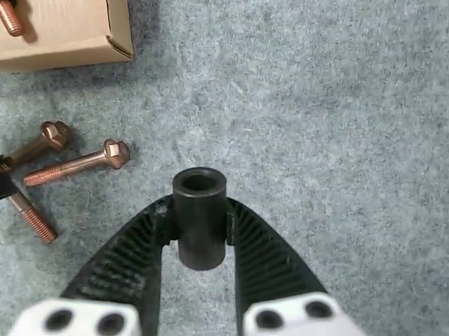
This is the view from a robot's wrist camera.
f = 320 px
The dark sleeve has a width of 1.8 cm.
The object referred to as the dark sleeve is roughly 4.2 cm long.
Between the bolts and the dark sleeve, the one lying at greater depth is the bolts.
